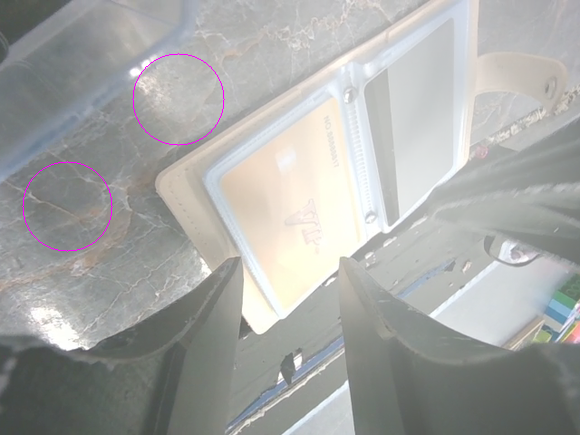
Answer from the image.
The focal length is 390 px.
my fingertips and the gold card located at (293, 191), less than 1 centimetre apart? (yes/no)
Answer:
No.
